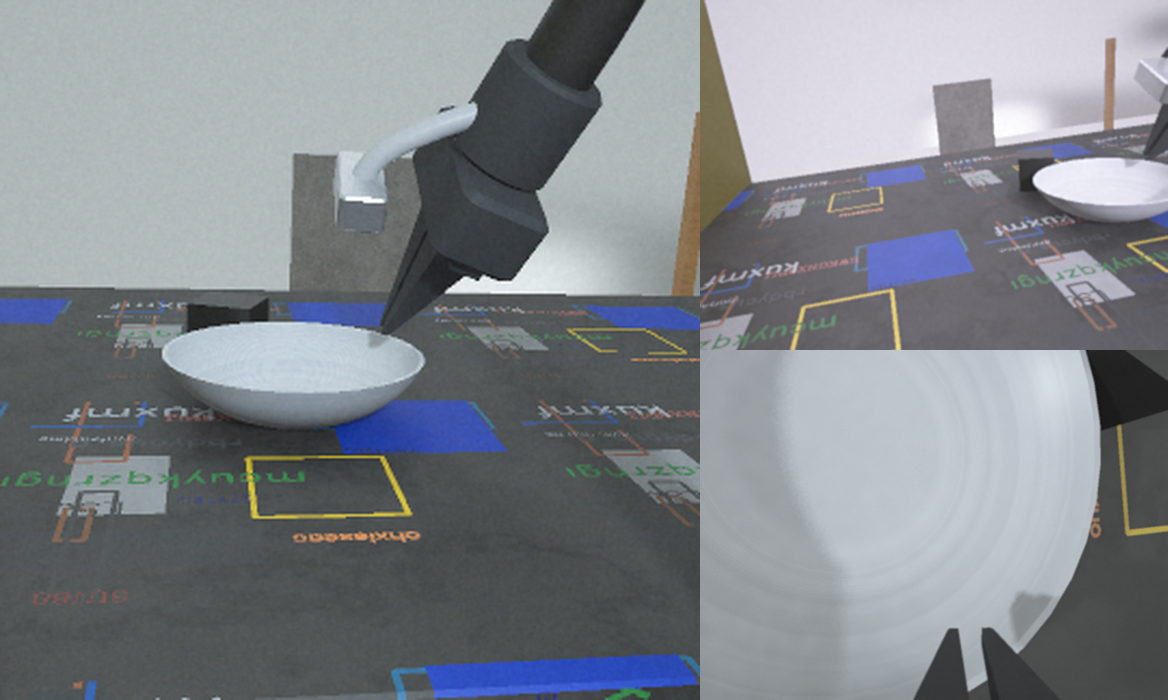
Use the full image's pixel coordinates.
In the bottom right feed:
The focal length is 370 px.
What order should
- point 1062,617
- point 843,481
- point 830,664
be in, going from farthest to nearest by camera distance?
1. point 1062,617
2. point 843,481
3. point 830,664

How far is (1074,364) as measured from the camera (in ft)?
0.45

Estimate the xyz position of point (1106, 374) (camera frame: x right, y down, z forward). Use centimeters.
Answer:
(6.8, -5.9, 14.7)

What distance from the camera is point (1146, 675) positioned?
0.669ft

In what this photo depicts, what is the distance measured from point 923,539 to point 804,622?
0.171ft

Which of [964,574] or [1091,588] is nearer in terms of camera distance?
[964,574]

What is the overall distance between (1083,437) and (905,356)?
7.4 centimetres

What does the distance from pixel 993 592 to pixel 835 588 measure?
0.06m

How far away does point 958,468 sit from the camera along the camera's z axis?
152mm

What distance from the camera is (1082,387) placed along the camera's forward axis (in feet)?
0.45

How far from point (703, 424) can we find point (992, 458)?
3.99 inches

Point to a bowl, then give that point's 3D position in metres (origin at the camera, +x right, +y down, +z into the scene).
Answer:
[884, 511], at (-0.018, -0.005, 0.139)

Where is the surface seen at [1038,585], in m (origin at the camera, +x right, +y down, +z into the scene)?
(0.037, 0.021, 0.131)

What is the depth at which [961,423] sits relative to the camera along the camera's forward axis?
153 mm

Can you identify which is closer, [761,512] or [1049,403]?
[761,512]

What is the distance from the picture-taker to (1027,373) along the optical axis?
14.6cm

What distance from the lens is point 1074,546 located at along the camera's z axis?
0.435 ft

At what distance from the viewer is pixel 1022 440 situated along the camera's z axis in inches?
5.90
